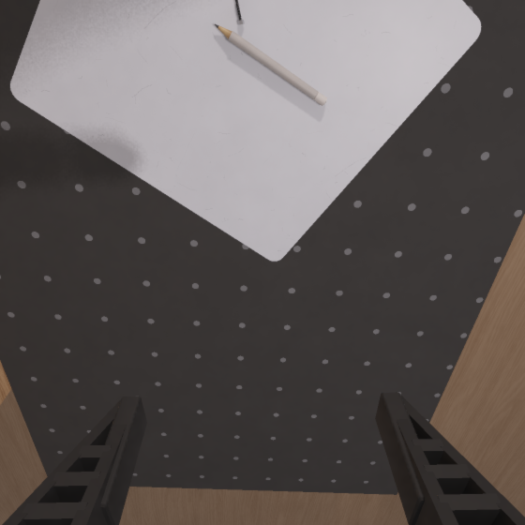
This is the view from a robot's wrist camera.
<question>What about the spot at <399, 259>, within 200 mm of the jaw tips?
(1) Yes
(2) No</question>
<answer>2</answer>
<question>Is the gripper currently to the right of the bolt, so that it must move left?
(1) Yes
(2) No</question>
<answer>1</answer>
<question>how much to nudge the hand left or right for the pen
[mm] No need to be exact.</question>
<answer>right: 15 mm</answer>
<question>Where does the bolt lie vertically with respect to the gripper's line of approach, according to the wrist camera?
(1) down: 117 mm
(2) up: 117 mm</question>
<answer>2</answer>
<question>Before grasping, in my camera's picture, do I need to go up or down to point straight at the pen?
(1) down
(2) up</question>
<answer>2</answer>
